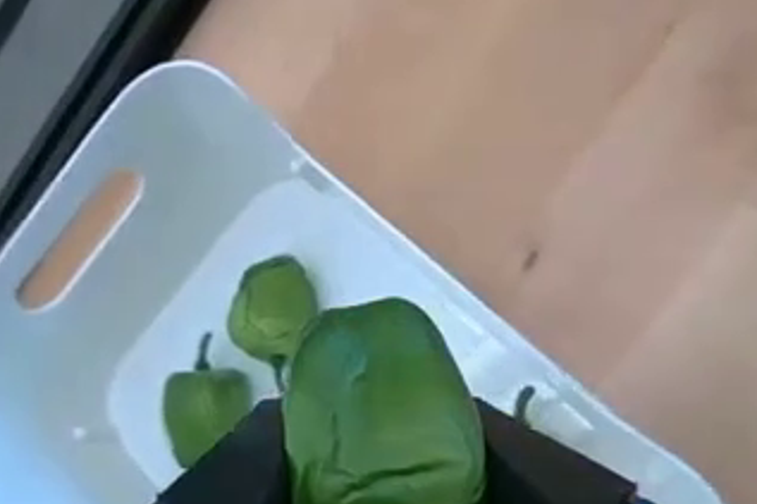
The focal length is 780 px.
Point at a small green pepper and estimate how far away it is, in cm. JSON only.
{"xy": [208, 400], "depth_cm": 25.6}
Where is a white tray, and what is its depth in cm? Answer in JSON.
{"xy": [39, 378], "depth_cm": 26.1}
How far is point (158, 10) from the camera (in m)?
0.300
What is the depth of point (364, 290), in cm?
26.8
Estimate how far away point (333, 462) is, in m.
0.086
